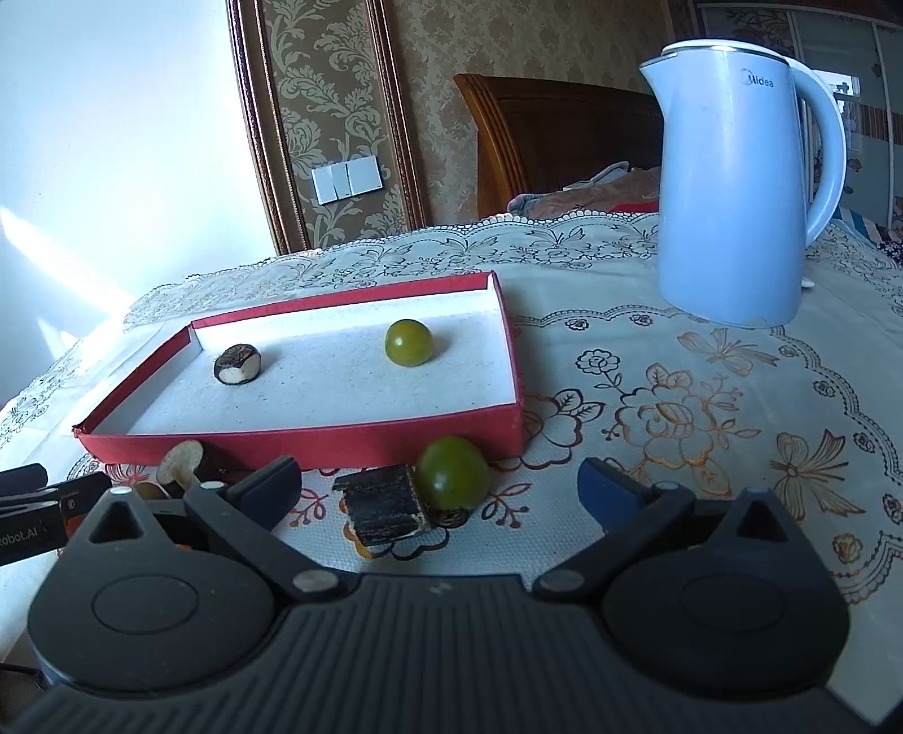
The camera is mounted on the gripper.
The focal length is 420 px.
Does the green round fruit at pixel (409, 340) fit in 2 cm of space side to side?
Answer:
No
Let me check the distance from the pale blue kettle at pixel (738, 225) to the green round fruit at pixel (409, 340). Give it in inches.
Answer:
About 10.5 in
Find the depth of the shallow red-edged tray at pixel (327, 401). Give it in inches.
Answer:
About 11.0 in
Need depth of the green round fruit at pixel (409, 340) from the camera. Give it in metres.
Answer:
About 0.283 m
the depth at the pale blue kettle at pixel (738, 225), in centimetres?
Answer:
About 25.0 cm
